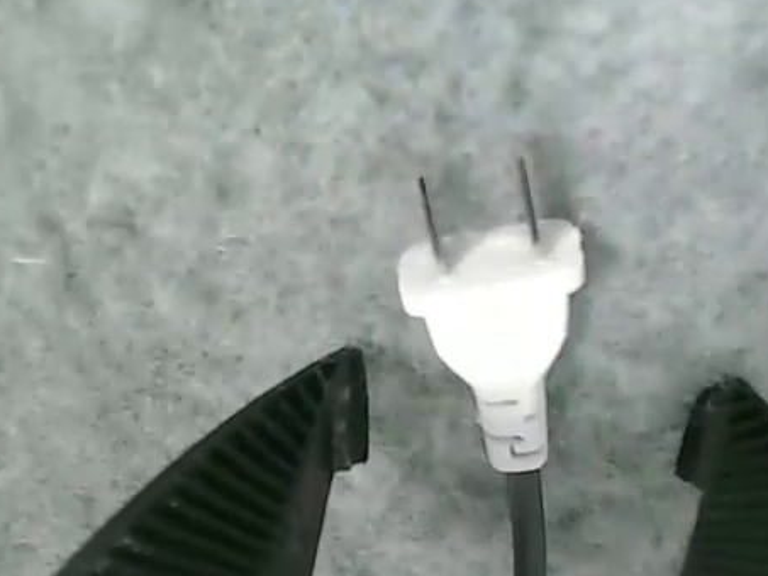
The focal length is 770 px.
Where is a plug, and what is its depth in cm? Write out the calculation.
Pixel: (489, 292)
Edges: (401, 293), (567, 328)
Span in pixels = √((567 − 401)² + (328 − 293)²) = 170 px
Actual span ≈ 2.8 cm
Depth = focal length × actual span / span in pixels = 770 × 2.8 / 170 = 12.7 cm
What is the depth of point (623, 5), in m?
0.11
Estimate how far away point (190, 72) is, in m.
0.12
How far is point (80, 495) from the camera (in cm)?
16.2
